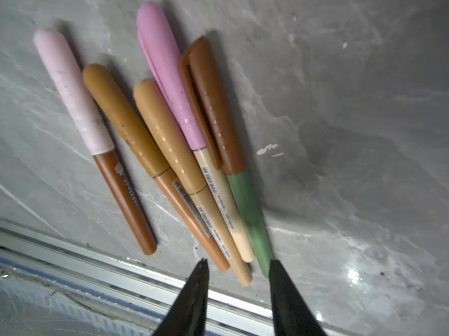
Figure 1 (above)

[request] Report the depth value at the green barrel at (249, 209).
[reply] 10.6 cm.
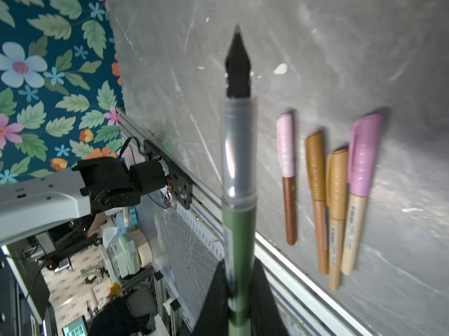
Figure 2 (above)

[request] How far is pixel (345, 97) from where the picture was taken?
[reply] 13.9 cm.
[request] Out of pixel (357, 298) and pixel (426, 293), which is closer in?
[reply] Pixel (426, 293).
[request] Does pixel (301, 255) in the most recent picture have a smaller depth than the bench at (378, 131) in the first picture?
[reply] Nope.
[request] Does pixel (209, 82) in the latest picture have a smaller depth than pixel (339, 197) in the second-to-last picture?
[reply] Nope.
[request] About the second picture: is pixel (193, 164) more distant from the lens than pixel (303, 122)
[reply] Yep.
